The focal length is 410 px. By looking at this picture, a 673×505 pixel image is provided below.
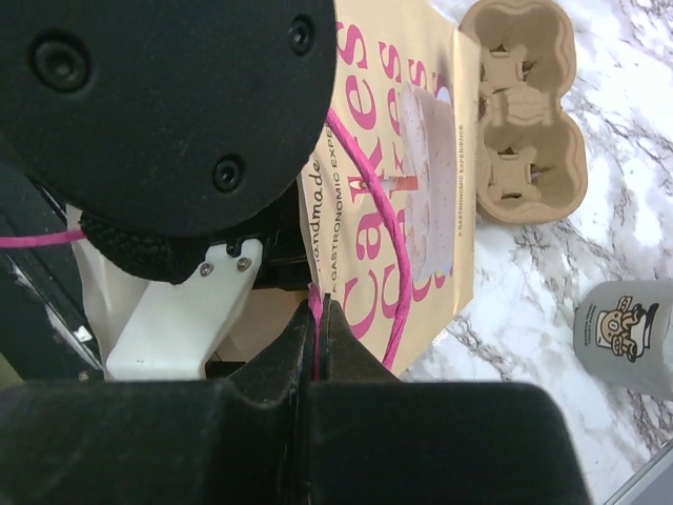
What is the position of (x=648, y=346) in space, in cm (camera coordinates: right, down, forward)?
(24.4, 7.3, 32.2)

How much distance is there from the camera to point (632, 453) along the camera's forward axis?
1.358ft

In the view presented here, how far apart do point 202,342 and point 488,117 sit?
1.103 feet

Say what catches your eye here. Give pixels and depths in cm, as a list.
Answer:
- tan paper bag (415, 43): 22.3 cm

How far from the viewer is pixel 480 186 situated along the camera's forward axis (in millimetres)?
370

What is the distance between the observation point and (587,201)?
1.420ft

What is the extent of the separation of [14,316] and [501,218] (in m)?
0.477

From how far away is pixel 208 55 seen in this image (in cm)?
6.1

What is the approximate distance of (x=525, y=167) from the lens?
1.350 ft

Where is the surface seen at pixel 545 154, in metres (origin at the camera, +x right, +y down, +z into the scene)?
(0.201, -0.098, 0.400)

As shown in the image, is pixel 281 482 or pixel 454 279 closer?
pixel 281 482

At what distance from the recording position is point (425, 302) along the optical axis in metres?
0.244

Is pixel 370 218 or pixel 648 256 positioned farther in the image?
pixel 648 256

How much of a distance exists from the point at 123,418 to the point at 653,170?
0.549 metres

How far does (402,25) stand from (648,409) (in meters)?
0.447

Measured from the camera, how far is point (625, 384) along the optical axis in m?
0.371

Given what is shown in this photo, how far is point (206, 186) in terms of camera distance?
68 mm

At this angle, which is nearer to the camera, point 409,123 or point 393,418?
point 393,418
